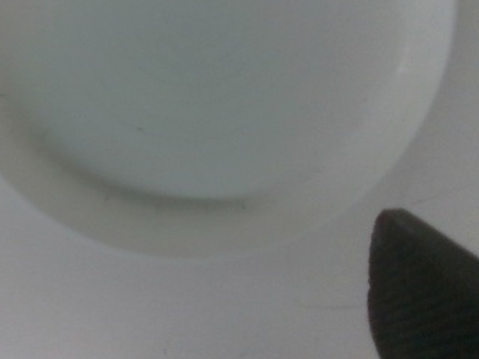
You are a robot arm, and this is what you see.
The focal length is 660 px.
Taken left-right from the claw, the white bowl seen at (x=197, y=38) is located 0.7 inches right.
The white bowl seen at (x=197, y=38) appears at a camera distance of 9.9 inches.
